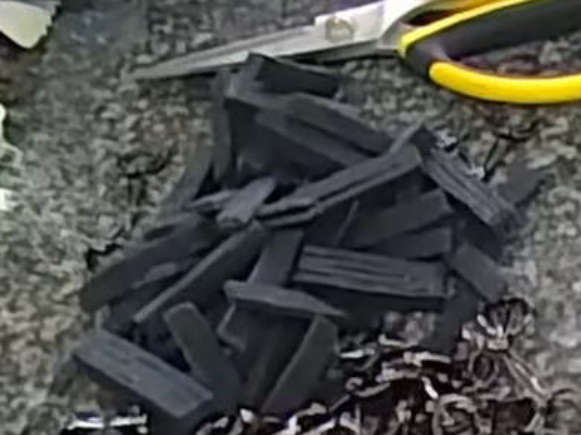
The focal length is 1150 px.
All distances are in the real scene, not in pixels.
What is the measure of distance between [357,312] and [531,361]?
0.057m

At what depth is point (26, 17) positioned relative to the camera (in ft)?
1.687

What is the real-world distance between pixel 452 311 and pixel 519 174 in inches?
2.35

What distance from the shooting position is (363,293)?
364 millimetres

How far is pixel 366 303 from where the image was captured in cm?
36.5

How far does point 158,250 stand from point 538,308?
124 mm

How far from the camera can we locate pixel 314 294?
365mm

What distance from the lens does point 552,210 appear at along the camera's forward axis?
378 millimetres

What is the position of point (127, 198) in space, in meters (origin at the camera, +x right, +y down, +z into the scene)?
(-0.058, -0.007, 0.437)

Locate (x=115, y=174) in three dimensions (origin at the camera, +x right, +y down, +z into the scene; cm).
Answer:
(-6.4, -1.6, 44.8)

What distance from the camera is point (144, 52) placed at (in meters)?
0.491

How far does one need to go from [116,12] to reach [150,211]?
124 mm

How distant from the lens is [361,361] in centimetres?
35.6

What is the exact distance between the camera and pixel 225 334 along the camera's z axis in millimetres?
351

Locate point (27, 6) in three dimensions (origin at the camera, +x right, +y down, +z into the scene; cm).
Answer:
(-11.0, -9.1, 51.5)

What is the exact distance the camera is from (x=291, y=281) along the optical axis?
367 millimetres
